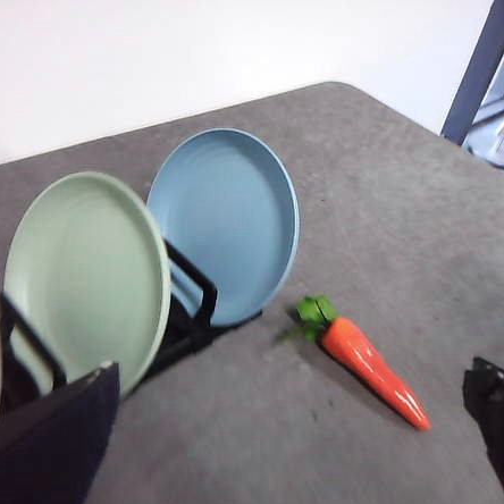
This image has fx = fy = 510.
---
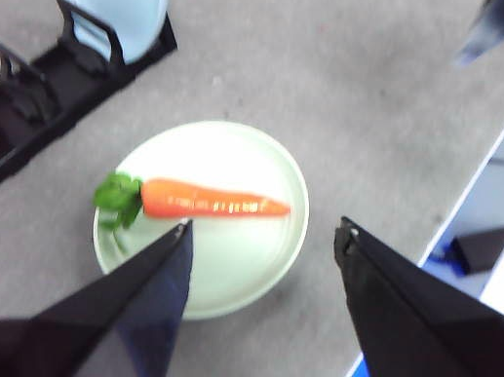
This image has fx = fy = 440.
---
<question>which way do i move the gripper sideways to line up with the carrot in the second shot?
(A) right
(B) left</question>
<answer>B</answer>
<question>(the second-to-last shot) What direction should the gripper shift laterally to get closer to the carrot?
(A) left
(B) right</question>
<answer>B</answer>
